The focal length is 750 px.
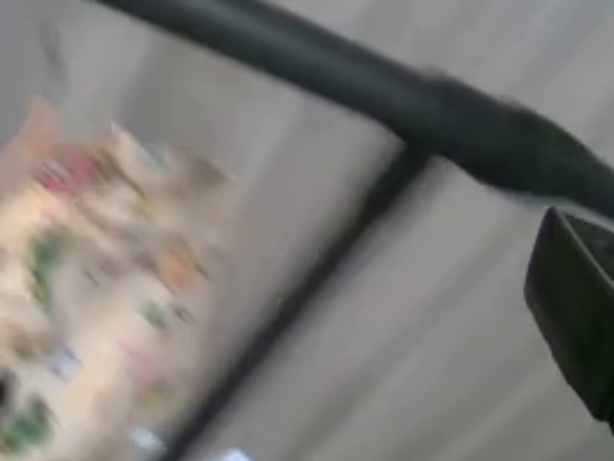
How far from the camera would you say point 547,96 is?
96.4 centimetres

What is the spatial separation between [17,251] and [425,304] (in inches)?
37.77

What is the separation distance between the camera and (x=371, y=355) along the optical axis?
1306mm

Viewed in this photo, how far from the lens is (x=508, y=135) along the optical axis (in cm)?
29.4

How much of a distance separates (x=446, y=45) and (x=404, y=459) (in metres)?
0.980

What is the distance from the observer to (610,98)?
98.7 centimetres

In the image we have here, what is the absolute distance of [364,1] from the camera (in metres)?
0.844

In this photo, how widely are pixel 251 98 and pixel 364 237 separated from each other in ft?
1.968

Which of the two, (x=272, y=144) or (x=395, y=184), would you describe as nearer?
(x=395, y=184)

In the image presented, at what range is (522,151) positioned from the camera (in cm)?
29.9

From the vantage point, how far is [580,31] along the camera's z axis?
91.9 cm

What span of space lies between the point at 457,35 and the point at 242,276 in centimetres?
46.2

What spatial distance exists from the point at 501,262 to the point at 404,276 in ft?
0.474

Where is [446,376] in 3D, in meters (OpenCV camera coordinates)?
(0.243, 0.262, 1.369)

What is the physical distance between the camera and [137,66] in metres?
0.875

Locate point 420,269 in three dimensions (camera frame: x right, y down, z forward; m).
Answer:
(0.167, 0.061, 1.166)

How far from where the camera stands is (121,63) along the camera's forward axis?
874mm

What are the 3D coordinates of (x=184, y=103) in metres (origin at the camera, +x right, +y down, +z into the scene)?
(-0.152, -0.156, 0.907)

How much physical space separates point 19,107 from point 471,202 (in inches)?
24.50
